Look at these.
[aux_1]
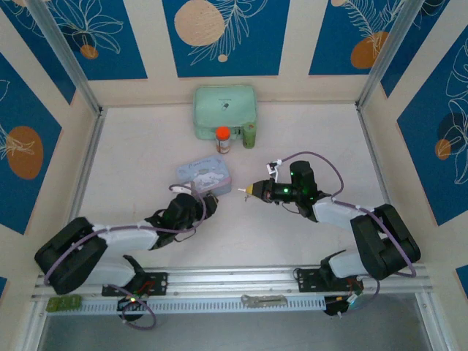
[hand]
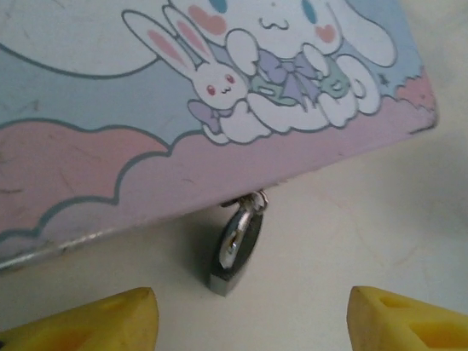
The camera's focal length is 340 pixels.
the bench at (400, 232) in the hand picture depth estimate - 230 mm.
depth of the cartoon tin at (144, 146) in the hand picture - 58 mm.
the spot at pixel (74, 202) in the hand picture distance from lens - 50 mm.
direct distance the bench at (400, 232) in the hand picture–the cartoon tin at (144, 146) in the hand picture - 221 mm.
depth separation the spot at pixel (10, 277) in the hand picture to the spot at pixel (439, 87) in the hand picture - 237 mm.
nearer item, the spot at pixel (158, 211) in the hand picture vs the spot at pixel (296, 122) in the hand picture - The spot at pixel (158, 211) in the hand picture.
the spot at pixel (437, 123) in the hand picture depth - 131 mm.
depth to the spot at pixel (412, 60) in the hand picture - 132 mm.
